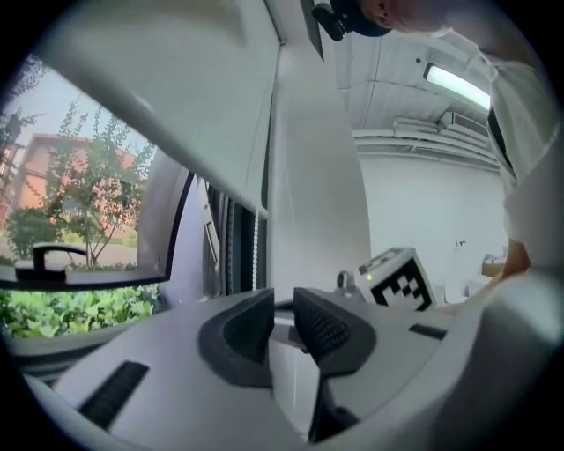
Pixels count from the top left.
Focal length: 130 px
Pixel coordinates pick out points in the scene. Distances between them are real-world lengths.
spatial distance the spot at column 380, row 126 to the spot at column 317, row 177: 222.5 cm
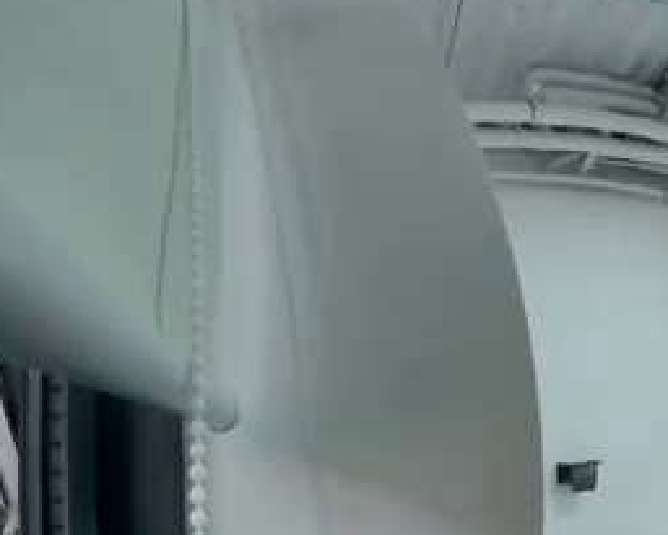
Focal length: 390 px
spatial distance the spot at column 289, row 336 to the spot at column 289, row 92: 21.0 cm
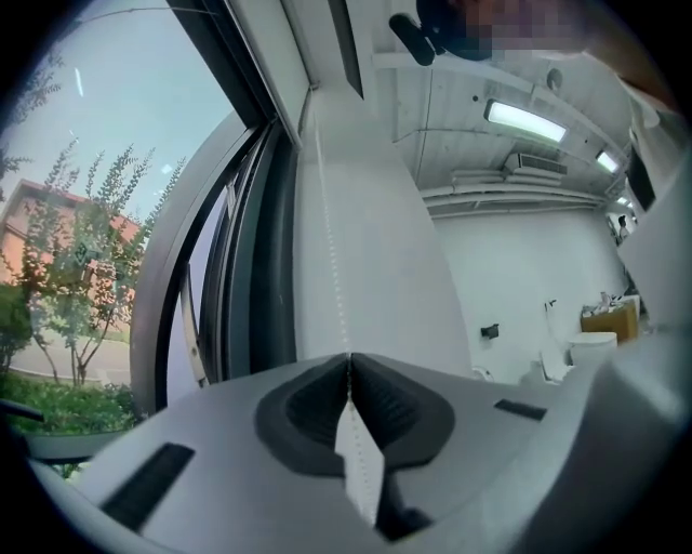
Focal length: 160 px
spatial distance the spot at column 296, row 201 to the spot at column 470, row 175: 228.9 cm
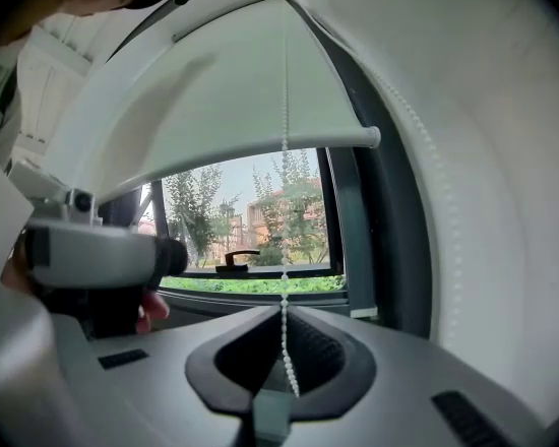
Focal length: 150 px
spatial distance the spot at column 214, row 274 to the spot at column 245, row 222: 21.4 cm
